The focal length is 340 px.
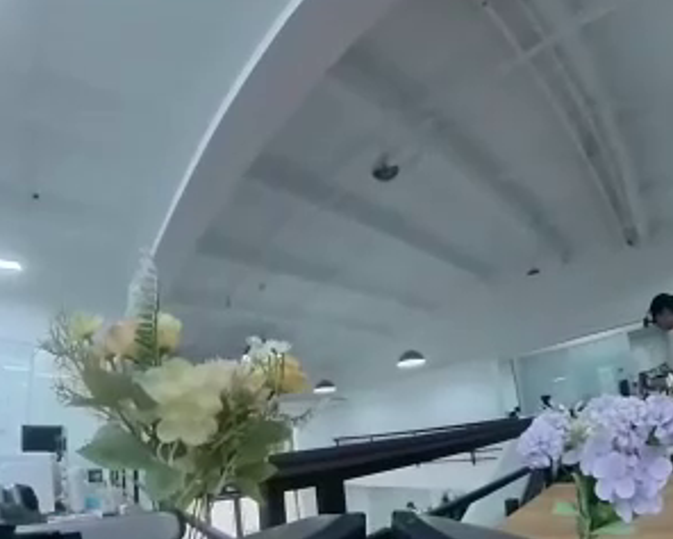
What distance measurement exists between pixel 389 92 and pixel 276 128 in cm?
180.6

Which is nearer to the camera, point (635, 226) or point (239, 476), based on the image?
point (239, 476)

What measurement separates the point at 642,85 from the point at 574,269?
149.28 inches

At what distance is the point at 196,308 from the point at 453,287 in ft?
15.240

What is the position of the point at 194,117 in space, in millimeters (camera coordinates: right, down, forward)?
(-1188, -1295, 2803)

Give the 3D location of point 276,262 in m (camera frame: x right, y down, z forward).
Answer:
(-0.874, -0.109, 5.041)

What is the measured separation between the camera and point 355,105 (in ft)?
9.445

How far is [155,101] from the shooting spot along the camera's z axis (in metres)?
2.630

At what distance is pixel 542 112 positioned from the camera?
280.1 centimetres

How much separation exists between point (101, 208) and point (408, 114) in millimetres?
3332

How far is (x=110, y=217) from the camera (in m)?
3.739

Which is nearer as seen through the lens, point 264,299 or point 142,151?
point 142,151

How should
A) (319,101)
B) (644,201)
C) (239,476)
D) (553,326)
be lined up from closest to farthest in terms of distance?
1. (239,476)
2. (319,101)
3. (644,201)
4. (553,326)

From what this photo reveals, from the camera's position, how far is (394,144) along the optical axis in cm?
327.4

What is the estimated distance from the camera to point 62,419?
11.633ft

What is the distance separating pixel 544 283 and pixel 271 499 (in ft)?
20.988

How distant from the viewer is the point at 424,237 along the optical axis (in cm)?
473.4

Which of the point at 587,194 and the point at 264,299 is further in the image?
the point at 264,299

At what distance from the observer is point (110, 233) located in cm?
398.1

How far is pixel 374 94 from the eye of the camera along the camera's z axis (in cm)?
278.2

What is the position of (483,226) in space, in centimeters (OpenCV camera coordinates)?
(199.1, -64.7, 451.5)

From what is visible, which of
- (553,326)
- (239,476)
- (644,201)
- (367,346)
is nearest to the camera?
(239,476)

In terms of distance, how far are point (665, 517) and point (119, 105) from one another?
382.2cm
